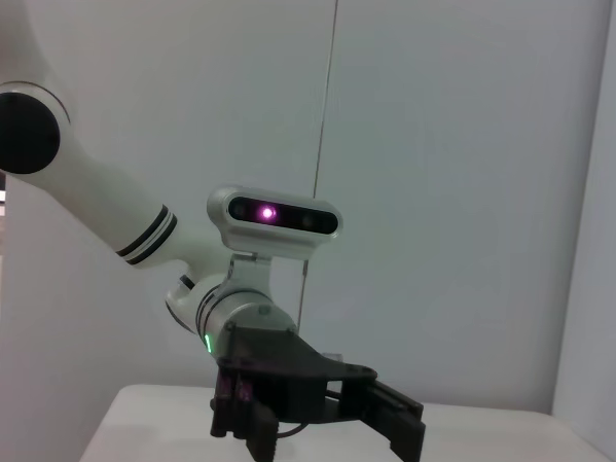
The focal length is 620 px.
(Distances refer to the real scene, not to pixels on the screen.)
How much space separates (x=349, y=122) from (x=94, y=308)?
40.0 centimetres

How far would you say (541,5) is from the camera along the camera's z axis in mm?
820

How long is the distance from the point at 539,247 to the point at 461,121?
0.206 metres

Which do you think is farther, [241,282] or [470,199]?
[470,199]

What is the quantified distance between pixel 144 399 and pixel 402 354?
34.2cm

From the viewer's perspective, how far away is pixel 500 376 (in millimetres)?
871

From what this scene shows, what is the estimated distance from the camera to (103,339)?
798 mm

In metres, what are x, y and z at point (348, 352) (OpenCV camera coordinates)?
(0.054, 0.164, 0.838)

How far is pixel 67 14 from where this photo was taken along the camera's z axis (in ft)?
2.464

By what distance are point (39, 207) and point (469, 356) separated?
1.950 feet

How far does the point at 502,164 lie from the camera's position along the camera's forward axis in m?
0.836

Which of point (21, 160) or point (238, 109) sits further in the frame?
point (238, 109)

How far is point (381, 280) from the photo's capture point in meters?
0.833

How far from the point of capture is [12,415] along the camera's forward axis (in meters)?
0.799

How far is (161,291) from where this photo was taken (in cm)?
79.9

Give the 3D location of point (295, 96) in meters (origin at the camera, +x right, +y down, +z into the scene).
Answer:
(-0.016, -0.171, 0.791)

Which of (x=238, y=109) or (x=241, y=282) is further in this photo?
(x=238, y=109)

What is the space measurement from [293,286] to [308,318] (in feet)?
0.157

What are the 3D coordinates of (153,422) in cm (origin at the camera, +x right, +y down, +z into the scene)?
(-16.9, 21.1, 68.9)

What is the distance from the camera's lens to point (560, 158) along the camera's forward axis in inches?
33.30

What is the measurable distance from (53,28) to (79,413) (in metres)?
0.477
